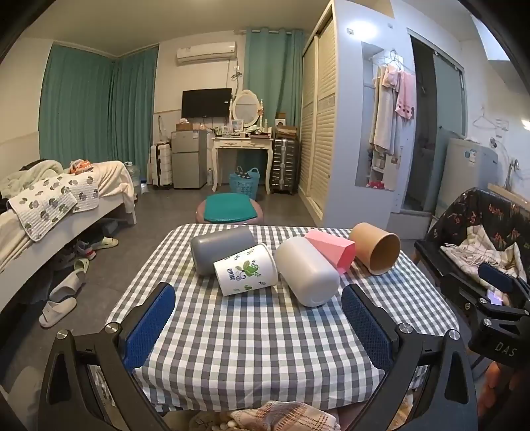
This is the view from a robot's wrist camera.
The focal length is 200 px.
Q1. the white cup at x=249, y=270 how wide
A1. ~5.8 centimeters

Q2. How long does the white cup at x=249, y=270 measure from end to end?
A2. ~8.3 centimeters

